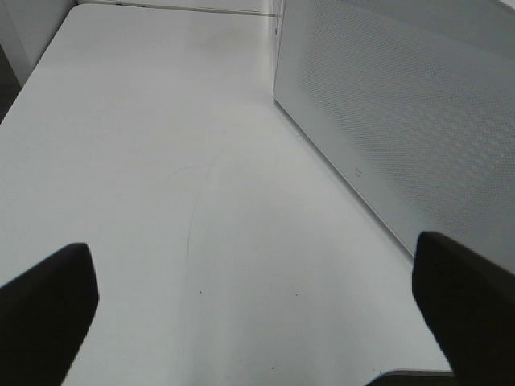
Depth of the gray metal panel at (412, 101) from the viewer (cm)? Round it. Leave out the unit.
34

